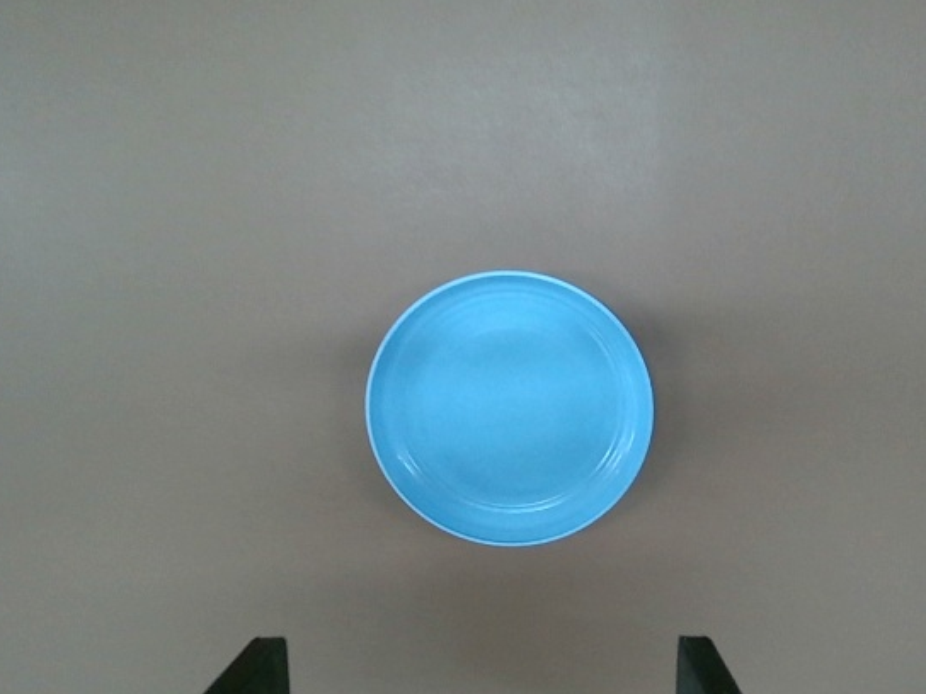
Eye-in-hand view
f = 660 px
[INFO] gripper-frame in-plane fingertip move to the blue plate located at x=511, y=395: 0.1 cm to the left, 4.0 cm up.
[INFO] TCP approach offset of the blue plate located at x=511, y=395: 31.2 cm.
